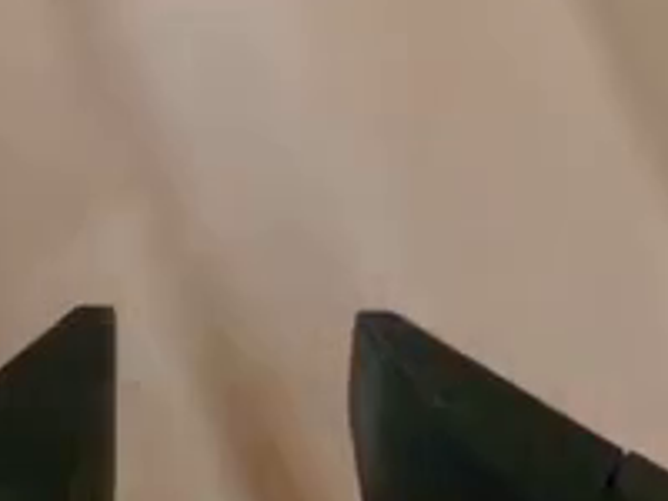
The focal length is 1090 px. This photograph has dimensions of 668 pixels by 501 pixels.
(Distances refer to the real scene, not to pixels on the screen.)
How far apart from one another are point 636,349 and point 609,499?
0.142m

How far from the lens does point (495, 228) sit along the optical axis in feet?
0.689

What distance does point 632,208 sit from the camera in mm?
211

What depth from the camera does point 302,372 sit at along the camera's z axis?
20.7 cm

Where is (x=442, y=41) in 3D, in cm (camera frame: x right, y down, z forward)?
(2.0, -4.0, 21.1)

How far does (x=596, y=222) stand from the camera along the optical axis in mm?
211

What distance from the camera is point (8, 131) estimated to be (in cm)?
20.6

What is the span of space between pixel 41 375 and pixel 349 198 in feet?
0.418

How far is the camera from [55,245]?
8.09 inches

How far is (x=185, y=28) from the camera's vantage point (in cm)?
20.8

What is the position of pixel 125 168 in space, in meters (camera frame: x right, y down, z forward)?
(-0.041, -0.016, 0.207)

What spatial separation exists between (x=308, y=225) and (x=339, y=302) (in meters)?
0.016

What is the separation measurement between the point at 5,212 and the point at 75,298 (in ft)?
0.072

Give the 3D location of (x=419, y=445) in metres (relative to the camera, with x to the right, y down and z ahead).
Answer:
(0.006, 0.016, 0.090)

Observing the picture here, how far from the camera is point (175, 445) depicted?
20.6 centimetres

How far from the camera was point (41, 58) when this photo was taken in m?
0.207

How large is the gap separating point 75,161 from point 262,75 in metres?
0.040

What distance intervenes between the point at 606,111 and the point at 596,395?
2.07 inches
